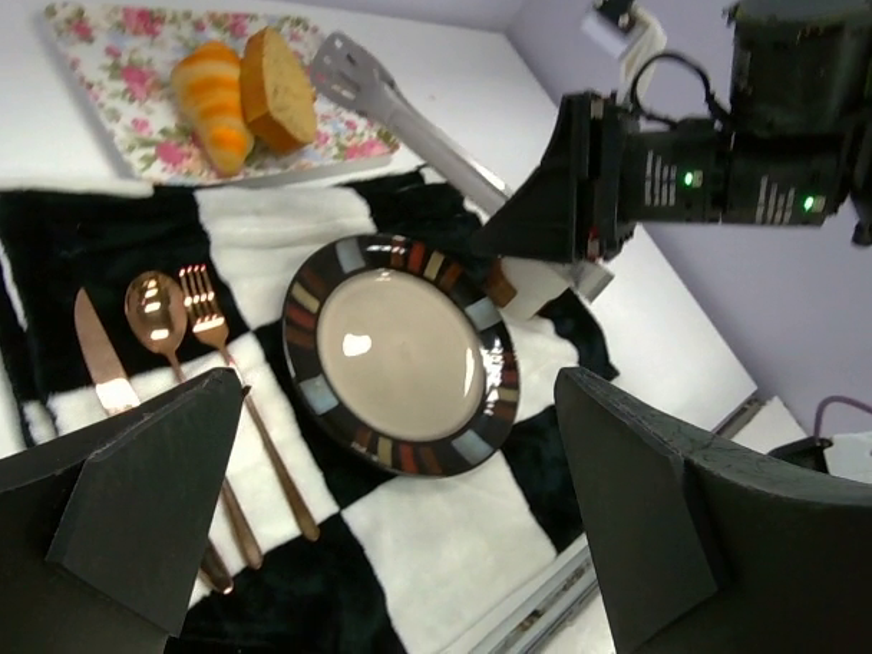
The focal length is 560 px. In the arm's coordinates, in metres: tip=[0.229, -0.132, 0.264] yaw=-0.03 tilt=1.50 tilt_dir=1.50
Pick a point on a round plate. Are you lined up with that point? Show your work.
Round plate: at (300, 350)
Spot straight below the gripper: (203, 559)
Error right in the image ≈ 0.039 m
Error up in the image ≈ 0.147 m
Image right, in the arm's axes = (cos(yaw), sin(yaw)) = (cos(-0.03), sin(-0.03)) = (1.000, -0.030)
Image up, in the arm's axes = (-sin(yaw), cos(yaw)) = (0.030, 1.000)
Move = error right * image right + error up * image up = 0.039 * (1.000, -0.030) + 0.147 * (0.030, 1.000) = (0.043, 0.146) m
Target = tip + move = (0.229, -0.132) + (0.043, 0.146) = (0.272, 0.014) m
Distance to move = sqrt(0.043^2 + 0.146^2) = 0.152 m
Lined up (within 0.02 m)? 0.152 >= 0.02, so no
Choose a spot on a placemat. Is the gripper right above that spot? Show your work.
Placemat: at (386, 541)
Spot straight below the gripper: (203, 559)
Error right in the image ≈ 0.121 m
Error up in the image ≈ 0.023 m
Image right, in the arm's axes = (cos(yaw), sin(yaw)) = (cos(-0.03), sin(-0.03)) = (1.000, -0.030)
Image up, in the arm's axes = (-sin(yaw), cos(yaw)) = (0.030, 1.000)
Move = error right * image right + error up * image up = 0.121 * (1.000, -0.030) + 0.023 * (0.030, 1.000) = (0.122, 0.019) m
Target = tip + move = (0.229, -0.132) + (0.122, 0.019) = (0.351, -0.113) m
Distance to move = sqrt(0.122^2 + 0.019^2) = 0.123 m
Lined up (within 0.02 m)? 0.123 >= 0.02, so no
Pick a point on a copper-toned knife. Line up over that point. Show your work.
Copper-toned knife: at (99, 360)
Spot straight below the gripper: (203, 559)
Error right in the image ≈ -0.087 m
Error up in the image ≈ 0.109 m
Image right, in the arm's axes = (cos(yaw), sin(yaw)) = (cos(-0.03), sin(-0.03)) = (1.000, -0.030)
Image up, in the arm's axes = (-sin(yaw), cos(yaw)) = (0.030, 1.000)
Move = error right * image right + error up * image up = -0.087 * (1.000, -0.030) + 0.109 * (0.030, 1.000) = (-0.084, 0.112) m
Target = tip + move = (0.229, -0.132) + (-0.084, 0.112) = (0.145, -0.020) m
Distance to move = sqrt((-0.084)^2 + 0.112^2) = 0.140 m
Lined up before the move (within 0.02 m)? 0.140 >= 0.02, so no
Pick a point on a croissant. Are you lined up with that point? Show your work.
Croissant: at (214, 102)
Spot straight below the gripper: (203, 559)
Error right in the image ≈ -0.070 m
Error up in the image ≈ 0.359 m
Image right, in the arm's axes = (cos(yaw), sin(yaw)) = (cos(-0.03), sin(-0.03)) = (1.000, -0.030)
Image up, in the arm's axes = (-sin(yaw), cos(yaw)) = (0.030, 1.000)
Move = error right * image right + error up * image up = -0.070 * (1.000, -0.030) + 0.359 * (0.030, 1.000) = (-0.059, 0.361) m
Target = tip + move = (0.229, -0.132) + (-0.059, 0.361) = (0.170, 0.229) m
Distance to move = sqrt((-0.059)^2 + 0.361^2) = 0.366 m
Lined up (within 0.02 m)? 0.366 >= 0.02, so no
